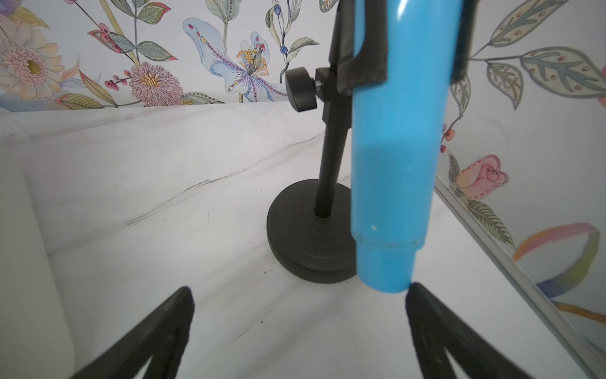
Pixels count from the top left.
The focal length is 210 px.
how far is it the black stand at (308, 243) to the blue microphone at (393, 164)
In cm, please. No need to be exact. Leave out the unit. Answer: 13
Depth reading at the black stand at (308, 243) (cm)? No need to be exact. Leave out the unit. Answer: 19
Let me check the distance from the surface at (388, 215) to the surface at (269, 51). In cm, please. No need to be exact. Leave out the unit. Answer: 39
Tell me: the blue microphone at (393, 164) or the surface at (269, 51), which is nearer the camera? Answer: blue microphone at (393, 164)
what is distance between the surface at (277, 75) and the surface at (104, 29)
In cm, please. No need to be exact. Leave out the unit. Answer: 28
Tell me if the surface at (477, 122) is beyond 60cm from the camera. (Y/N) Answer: N
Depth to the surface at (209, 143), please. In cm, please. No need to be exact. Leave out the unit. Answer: 33
